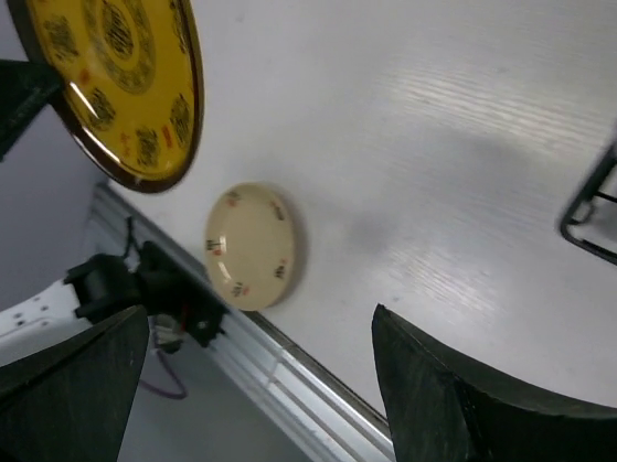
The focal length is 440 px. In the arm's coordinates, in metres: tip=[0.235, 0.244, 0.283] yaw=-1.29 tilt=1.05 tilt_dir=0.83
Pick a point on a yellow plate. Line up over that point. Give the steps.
Yellow plate: at (121, 77)
Going straight down, the gripper lands at: (496, 273)
Error right in the image ≈ -0.099 m
Error up in the image ≈ 0.107 m
Image right, in the arm's axes = (cos(yaw), sin(yaw)) = (cos(-1.29), sin(-1.29)) = (0.277, -0.961)
Image up, in the arm's axes = (-sin(yaw), cos(yaw)) = (0.961, 0.277)
Move = error right × image right + error up × image up = -0.099 × (0.277, -0.961) + 0.107 × (0.961, 0.277) = (0.075, 0.125) m
Target = tip + move = (0.235, 0.244) + (0.075, 0.125) = (0.310, 0.369) m
Distance to move = √(0.075² + 0.125²) = 0.146 m
Lined up to begin with (within 0.02 m)? 0.146 ≥ 0.02, so no
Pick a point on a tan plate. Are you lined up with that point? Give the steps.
Tan plate: at (252, 245)
Going straight down, the gripper lands at: (496, 273)
Error right in the image ≈ -0.275 m
Error up in the image ≈ 0.021 m
Image right, in the arm's axes = (cos(yaw), sin(yaw)) = (cos(-1.29), sin(-1.29)) = (0.277, -0.961)
Image up, in the arm's axes = (-sin(yaw), cos(yaw)) = (0.961, 0.277)
Move = error right × image right + error up × image up = -0.275 × (0.277, -0.961) + 0.021 × (0.961, 0.277) = (-0.056, 0.270) m
Target = tip + move = (0.235, 0.244) + (-0.056, 0.270) = (0.179, 0.514) m
Distance to move = √((-0.056)² + 0.270²) = 0.276 m
Lined up (within 0.02 m)? 0.276 ≥ 0.02, so no
